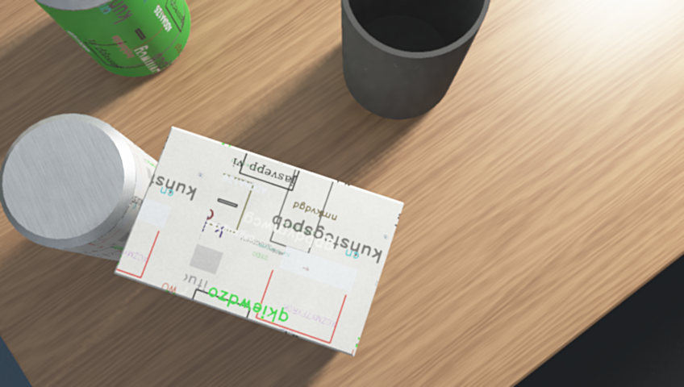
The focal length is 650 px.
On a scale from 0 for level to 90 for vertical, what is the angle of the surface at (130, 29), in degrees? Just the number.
90
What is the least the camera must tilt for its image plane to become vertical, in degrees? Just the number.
80
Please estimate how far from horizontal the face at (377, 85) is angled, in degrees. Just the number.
90
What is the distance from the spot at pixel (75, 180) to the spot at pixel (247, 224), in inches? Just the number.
4
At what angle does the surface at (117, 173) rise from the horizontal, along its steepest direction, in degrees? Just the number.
0
